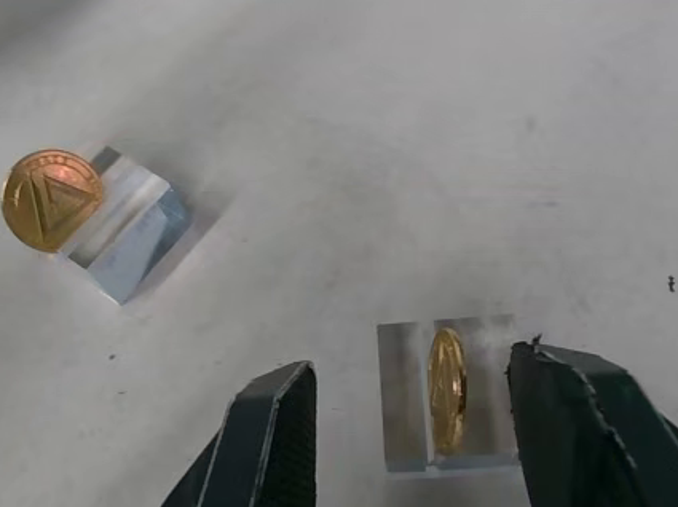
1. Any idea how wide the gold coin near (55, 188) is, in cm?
Approx. 2.3 cm
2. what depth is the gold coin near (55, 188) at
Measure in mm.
Approx. 141 mm
